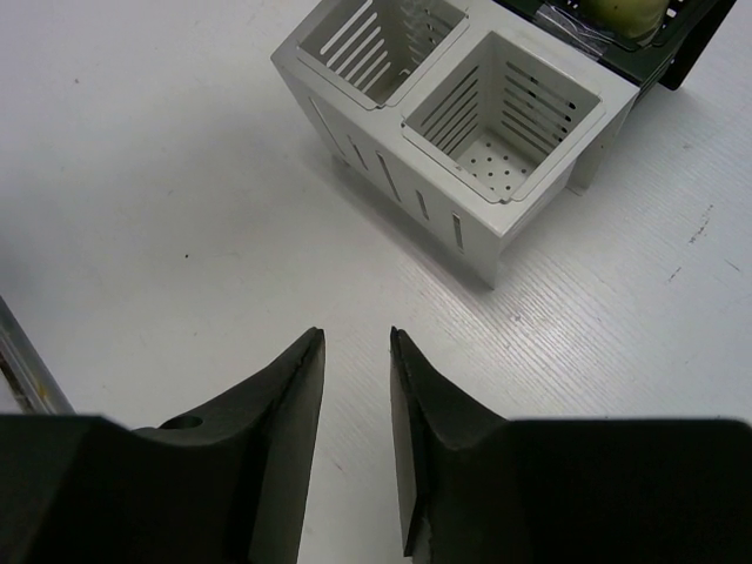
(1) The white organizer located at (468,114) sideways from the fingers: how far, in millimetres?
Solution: Right 68 millimetres
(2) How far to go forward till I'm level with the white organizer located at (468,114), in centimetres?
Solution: Around 21.2 centimetres
